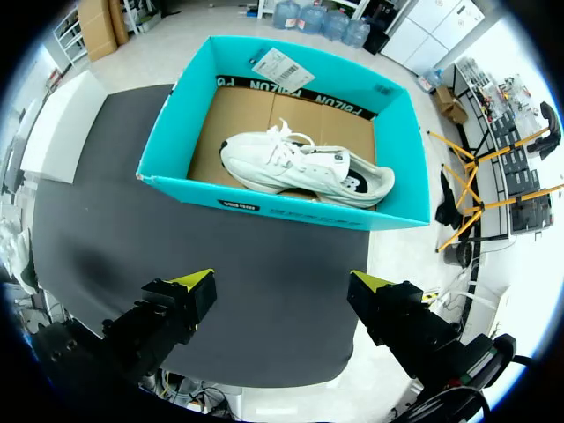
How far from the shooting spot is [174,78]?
3.787ft

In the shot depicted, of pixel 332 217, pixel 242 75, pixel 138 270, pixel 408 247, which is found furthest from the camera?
pixel 408 247

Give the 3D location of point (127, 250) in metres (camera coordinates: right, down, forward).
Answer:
(-0.323, 0.089, 0.279)

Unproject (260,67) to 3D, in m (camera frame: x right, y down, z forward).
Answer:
(-0.046, -0.280, 0.294)

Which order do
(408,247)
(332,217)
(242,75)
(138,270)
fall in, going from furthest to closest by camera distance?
(408,247) → (242,75) → (138,270) → (332,217)

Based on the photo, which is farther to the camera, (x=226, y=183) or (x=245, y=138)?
(x=226, y=183)

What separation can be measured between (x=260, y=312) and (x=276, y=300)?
0.038 meters

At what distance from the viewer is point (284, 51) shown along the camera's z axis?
250mm

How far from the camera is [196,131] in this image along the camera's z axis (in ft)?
1.012

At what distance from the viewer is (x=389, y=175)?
0.836 feet

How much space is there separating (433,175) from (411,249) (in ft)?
2.731

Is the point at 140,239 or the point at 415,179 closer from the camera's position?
the point at 415,179

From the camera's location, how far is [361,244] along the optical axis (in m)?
0.360

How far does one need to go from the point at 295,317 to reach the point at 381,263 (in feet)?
3.708

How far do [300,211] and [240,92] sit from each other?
317 mm

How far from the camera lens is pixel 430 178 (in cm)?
141.6

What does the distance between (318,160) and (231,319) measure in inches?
12.48

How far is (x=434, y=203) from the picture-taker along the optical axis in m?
1.379

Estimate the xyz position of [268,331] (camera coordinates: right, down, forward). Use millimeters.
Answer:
(-29, 241, 304)

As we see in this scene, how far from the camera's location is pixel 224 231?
1.055ft

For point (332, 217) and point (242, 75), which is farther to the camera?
point (242, 75)

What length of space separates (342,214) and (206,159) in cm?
26.5

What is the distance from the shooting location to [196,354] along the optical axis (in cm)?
26.9
